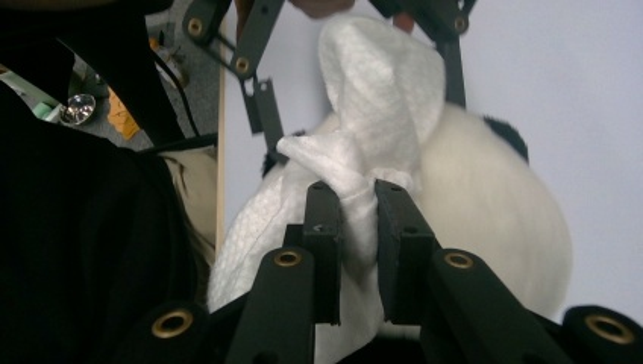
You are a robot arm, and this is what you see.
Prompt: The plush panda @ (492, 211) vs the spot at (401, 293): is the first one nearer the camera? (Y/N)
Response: N

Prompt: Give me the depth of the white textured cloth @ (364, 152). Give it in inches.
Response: About 4 inches

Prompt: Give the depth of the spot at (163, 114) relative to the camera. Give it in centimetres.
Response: About 52 centimetres

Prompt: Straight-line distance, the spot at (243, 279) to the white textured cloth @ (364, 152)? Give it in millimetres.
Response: About 54 millimetres

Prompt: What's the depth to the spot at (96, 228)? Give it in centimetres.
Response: About 28 centimetres

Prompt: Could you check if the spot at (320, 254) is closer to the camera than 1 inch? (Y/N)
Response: N

